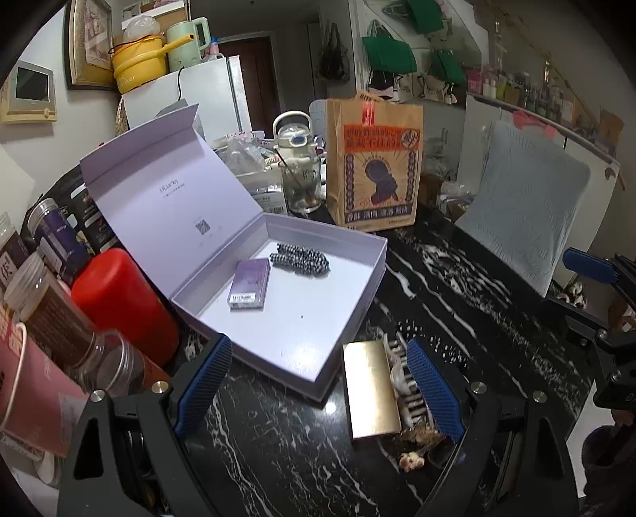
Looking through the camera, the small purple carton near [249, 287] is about 34 cm away.
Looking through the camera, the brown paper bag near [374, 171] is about 36 cm away.
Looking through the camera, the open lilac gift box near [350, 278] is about 36 cm away.
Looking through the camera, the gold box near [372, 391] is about 20 cm away.
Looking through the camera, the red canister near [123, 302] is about 20 cm away.
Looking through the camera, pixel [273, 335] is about 30 cm away.
